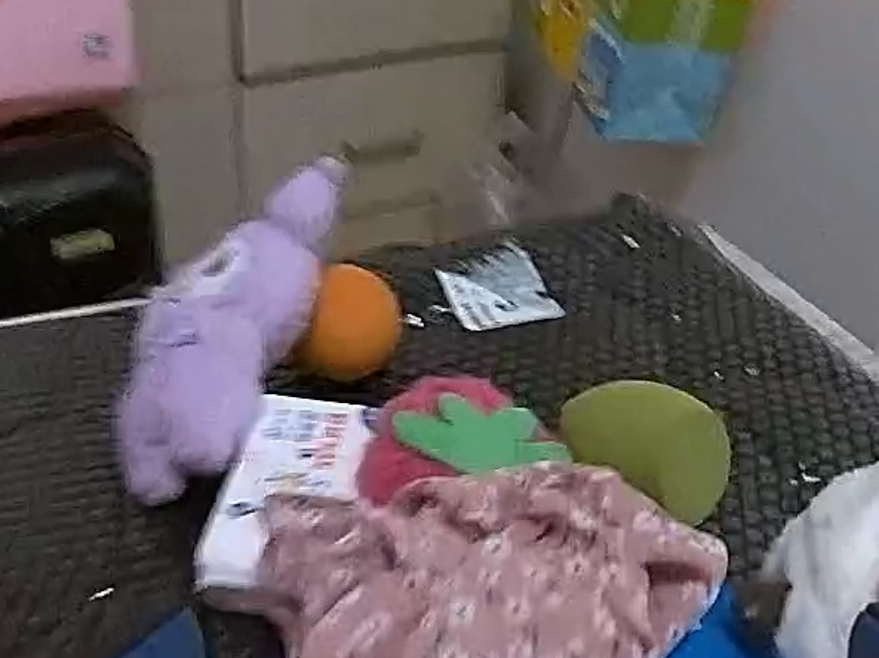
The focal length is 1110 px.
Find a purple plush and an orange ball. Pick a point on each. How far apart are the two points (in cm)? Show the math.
Purple plush: pixel (220, 346), depth ≈ 33.2 cm
Orange ball: pixel (352, 317), depth ≈ 37.5 cm
Gap across the image ≈ 3.6 cm
Depth gap = 37.5 - 33.2 = 4.3 cm
Straight-line distance = √(gap across the image² + depth gap²) = √(3.6² + 4.3²) = 5.6 cm
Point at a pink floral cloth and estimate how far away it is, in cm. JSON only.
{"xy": [473, 611], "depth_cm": 22.5}
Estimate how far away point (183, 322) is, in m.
0.340
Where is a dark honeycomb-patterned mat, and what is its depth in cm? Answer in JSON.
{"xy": [27, 479], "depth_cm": 33.3}
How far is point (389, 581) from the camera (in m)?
0.237
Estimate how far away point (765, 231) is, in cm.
97.8
